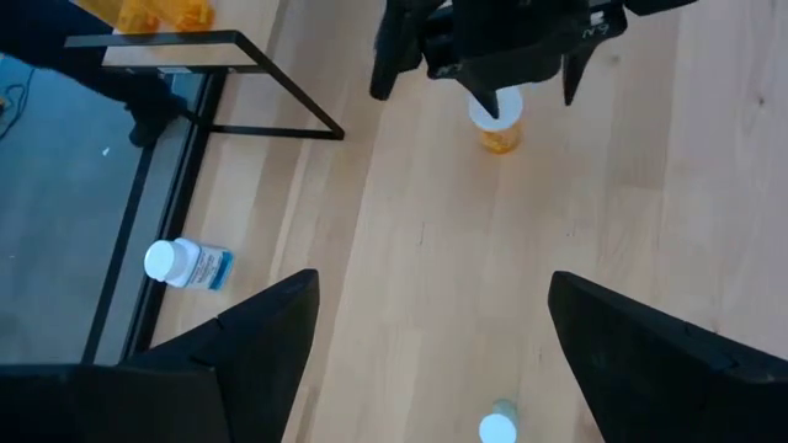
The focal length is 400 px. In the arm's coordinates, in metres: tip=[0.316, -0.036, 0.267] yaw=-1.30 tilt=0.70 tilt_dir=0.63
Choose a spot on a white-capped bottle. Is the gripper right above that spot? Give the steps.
White-capped bottle: pixel (187, 263)
Spot straight below the gripper: (497, 331)
Gap right in the image ≈ -0.306 m
Gap up in the image ≈ 0.071 m
Image right, in the arm's axes = (cos(yaw), sin(yaw)) = (cos(-1.30), sin(-1.30)) = (0.267, -0.964)
Image up, in the arm's axes = (-sin(yaw), cos(yaw)) = (0.964, 0.267)
Move = gap right * image right + gap up * image up = -0.306 * (0.267, -0.964) + 0.071 * (0.964, 0.267) = (-0.013, 0.314) m
Target = tip + move = (0.316, -0.036) + (-0.013, 0.314) = (0.303, 0.278) m
Distance to move = sqrt((-0.013)^2 + 0.314^2) = 0.314 m
Lined up (within 0.02 m)? 0.314 >= 0.02, so no
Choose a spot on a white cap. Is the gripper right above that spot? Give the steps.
White cap: pixel (496, 422)
Spot straight below the gripper: (497, 331)
Gap right in the image ≈ -0.001 m
Gap up in the image ≈ -0.068 m
Image right, in the arm's axes = (cos(yaw), sin(yaw)) = (cos(-1.30), sin(-1.30)) = (0.267, -0.964)
Image up, in the arm's axes = (-sin(yaw), cos(yaw)) = (0.964, 0.267)
Move = gap right * image right + gap up * image up = -0.001 * (0.267, -0.964) + (-0.068) * (0.964, 0.267) = (-0.066, -0.017) m
Target = tip + move = (0.316, -0.036) + (-0.066, -0.017) = (0.250, -0.053) m
Distance to move = sqrt((-0.066)^2 + (-0.017)^2) = 0.068 m
Lined up (within 0.02 m)? 0.068 >= 0.02, so no
